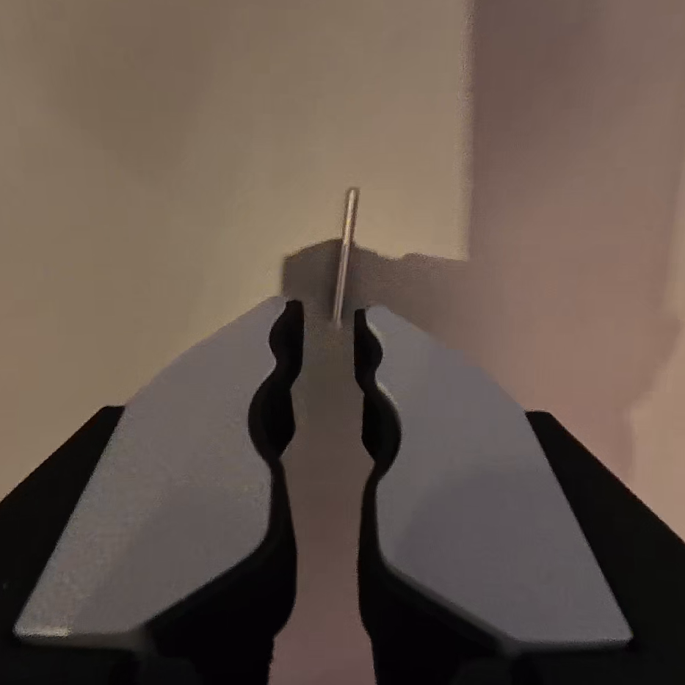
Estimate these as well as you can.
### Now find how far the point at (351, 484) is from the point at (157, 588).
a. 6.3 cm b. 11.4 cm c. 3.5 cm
b.

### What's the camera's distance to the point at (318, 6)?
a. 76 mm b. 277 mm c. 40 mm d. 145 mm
d.

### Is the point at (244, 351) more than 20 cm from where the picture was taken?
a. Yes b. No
b.

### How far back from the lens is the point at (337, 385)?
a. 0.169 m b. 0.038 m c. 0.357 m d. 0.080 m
a.

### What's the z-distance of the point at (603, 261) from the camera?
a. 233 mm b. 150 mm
b.

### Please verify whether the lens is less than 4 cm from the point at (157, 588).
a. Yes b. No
b.

